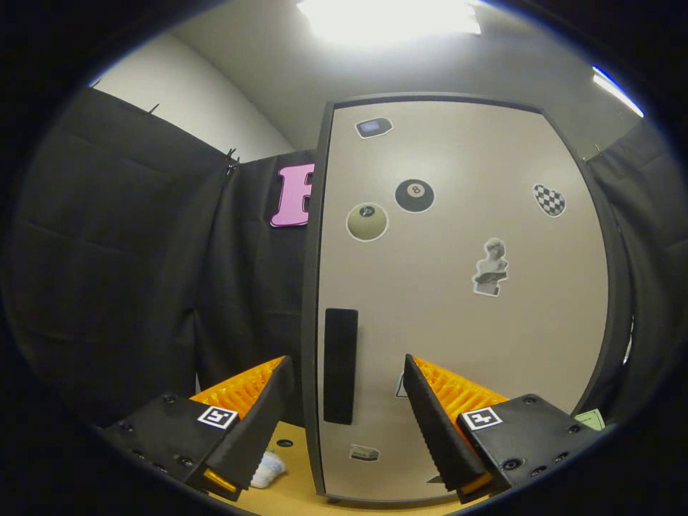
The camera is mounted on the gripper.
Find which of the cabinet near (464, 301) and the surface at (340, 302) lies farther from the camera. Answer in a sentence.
When the cabinet near (464, 301) and the surface at (340, 302) are compared by camera distance, the farther is the surface at (340, 302).
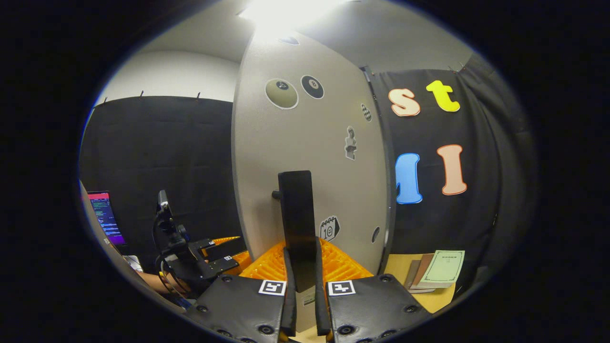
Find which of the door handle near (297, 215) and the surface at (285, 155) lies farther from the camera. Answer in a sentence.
When the door handle near (297, 215) and the surface at (285, 155) are compared by camera distance, the farther is the surface at (285, 155).
